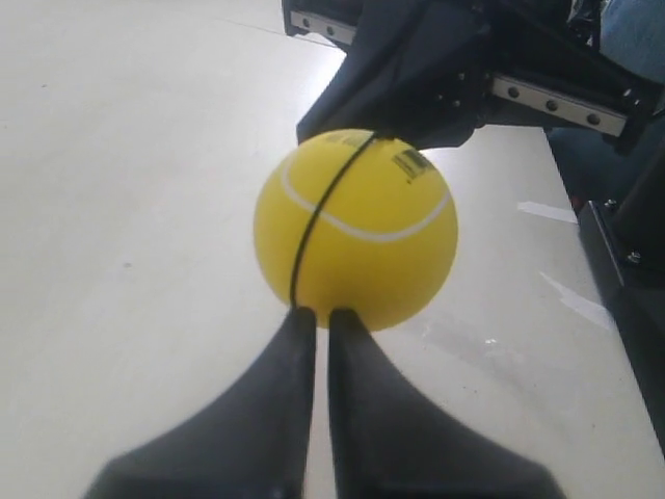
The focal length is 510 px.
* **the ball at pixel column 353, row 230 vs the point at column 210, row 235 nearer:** The ball at pixel column 353, row 230
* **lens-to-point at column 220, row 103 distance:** 53.0 cm
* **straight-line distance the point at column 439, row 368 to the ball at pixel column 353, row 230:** 21.4 cm
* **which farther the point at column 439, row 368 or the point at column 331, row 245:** The point at column 439, row 368
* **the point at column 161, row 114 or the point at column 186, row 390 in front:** The point at column 186, row 390
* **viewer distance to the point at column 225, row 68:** 59.8 cm
